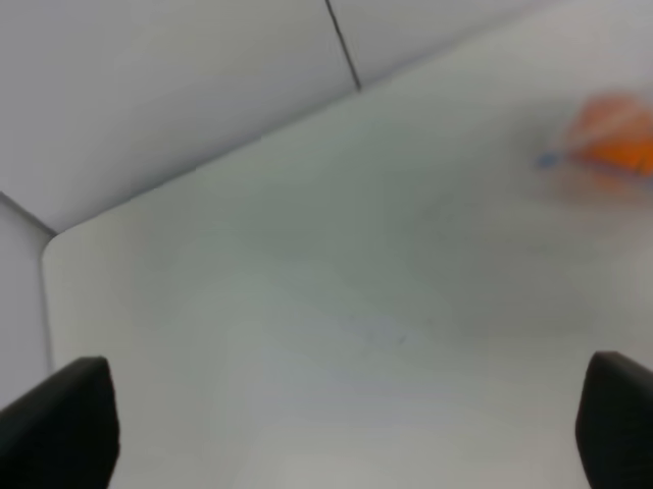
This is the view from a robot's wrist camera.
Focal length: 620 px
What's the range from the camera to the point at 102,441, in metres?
0.091 metres
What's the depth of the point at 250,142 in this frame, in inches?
26.9 inches
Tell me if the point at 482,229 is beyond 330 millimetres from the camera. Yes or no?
Yes
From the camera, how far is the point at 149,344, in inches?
24.0 inches
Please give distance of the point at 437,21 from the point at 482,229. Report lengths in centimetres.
22.5 centimetres
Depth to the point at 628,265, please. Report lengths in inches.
20.2 inches
